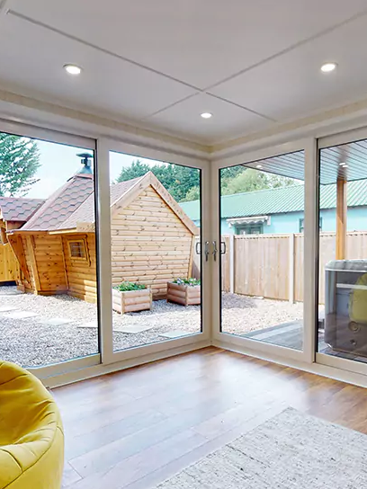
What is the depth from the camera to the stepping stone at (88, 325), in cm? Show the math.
Edge pixels: (77, 326), (97, 326)
Real size across the line of sight: about 19.8 cm
Apparent size = 97 - 77 = 20 px
Focal length: about 370 px
Depth = focal length * real size / apparent size = 370 * 19.8 / 20 = 366.3 cm
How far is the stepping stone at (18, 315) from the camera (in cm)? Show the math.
Edge pixels: (3, 315), (37, 315)
Real size across the line of sight: about 29.4 cm
Apparent size = 37 - 3 = 34 px
Depth = focal length * real size / apparent size = 370 * 29.4 / 34 = 319.9 cm
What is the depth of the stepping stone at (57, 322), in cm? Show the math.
Edge pixels: (39, 321), (72, 321)
Real size across the line of sight: about 31.0 cm
Apparent size = 72 - 39 = 33 px
Depth = focal length * real size / apparent size = 370 * 31.0 / 33 = 347.6 cm
